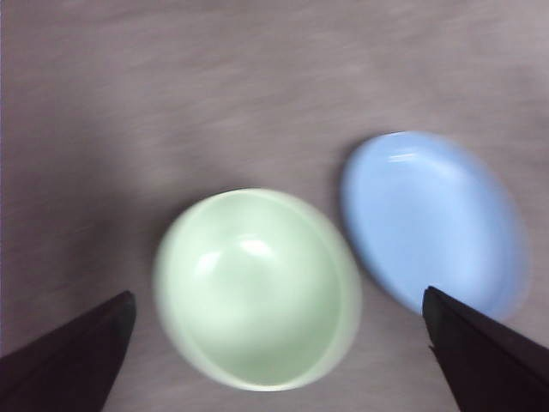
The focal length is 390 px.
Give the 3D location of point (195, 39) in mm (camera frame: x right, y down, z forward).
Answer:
(-86, -167, 390)

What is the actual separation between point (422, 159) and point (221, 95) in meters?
0.225

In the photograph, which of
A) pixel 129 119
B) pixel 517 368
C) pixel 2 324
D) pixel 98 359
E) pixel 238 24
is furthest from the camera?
pixel 238 24

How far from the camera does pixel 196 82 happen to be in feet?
1.217

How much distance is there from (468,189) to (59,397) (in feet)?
1.431

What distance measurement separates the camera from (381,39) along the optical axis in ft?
1.612

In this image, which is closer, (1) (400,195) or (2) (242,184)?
(2) (242,184)

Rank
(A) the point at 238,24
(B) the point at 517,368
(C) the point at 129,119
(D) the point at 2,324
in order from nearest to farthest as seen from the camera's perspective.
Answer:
(B) the point at 517,368 → (D) the point at 2,324 → (C) the point at 129,119 → (A) the point at 238,24

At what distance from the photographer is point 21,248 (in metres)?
0.271

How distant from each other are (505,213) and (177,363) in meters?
0.367

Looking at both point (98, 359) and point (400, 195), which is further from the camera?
point (400, 195)

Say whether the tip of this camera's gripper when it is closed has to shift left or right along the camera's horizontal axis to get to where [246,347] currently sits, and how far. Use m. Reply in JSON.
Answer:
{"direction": "left", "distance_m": 0.026}

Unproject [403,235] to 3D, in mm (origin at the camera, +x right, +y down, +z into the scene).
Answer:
(120, 28, 382)

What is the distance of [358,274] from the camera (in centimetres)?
35.4

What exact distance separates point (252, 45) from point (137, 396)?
340 millimetres

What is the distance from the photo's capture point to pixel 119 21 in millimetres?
367

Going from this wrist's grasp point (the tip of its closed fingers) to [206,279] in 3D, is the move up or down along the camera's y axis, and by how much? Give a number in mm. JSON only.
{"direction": "down", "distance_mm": 25}

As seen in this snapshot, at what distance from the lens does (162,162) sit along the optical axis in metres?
0.330

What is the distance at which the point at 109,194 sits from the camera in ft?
1.001

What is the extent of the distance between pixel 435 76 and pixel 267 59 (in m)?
0.229

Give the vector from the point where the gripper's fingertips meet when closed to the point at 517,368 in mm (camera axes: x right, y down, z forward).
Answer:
(47, 3, -45)

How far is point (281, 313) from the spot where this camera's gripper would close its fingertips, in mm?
188

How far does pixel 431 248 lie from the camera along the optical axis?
1.269 feet

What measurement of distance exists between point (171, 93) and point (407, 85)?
28.3 cm

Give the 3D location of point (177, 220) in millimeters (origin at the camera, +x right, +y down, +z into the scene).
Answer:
(-84, 11, 317)

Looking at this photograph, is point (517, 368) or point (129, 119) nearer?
point (517, 368)

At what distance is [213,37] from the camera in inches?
15.71
